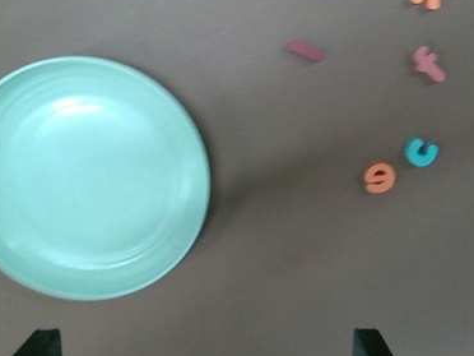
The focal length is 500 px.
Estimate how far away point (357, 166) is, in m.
0.419
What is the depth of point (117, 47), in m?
0.389
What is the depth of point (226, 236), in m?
0.427
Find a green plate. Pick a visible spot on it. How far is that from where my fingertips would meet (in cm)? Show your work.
Where the fingertips would meet: pixel (208, 339), depth ≈ 16.4 cm
Green plate: pixel (80, 171), depth ≈ 40.3 cm
Ahead = object depth − fingertip depth = 40.3 − 16.4 = 23.9 cm
Right of the fingertips ≈ -11.9 cm
Down from the fingertips ≈ -4.7 cm
Total distance = √(ahead² + right² + down²) = √(23.9² + (-11.9)² + (-4.7)²) = 27.1 cm
